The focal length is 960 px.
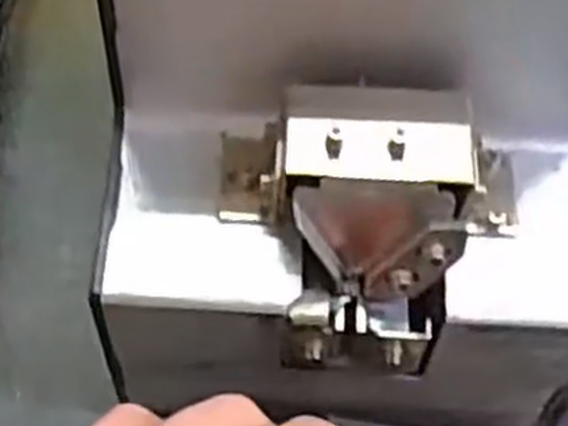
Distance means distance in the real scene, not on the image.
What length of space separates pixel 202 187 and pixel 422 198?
57 mm

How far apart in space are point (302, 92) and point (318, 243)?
0.037 m

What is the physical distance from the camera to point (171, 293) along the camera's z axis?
0.236 m

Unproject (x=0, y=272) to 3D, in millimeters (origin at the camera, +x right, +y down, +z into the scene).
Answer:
(-98, 20, 328)

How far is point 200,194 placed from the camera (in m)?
0.248

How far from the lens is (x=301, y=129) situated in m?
0.231

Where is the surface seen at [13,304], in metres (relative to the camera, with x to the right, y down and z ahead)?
(-0.092, 0.031, 0.325)

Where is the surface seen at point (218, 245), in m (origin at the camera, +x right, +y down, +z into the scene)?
(-0.017, 0.008, 0.243)

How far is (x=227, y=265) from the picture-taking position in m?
0.241

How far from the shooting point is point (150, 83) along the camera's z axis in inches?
10.28

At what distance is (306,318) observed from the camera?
0.778 ft

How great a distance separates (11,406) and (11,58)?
0.134m

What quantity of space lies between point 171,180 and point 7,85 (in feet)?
0.440

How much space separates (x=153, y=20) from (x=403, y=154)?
0.227 ft

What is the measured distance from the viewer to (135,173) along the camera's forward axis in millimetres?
252

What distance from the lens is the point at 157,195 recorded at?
247mm

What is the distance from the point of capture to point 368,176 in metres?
0.226

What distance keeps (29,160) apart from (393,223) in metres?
0.169
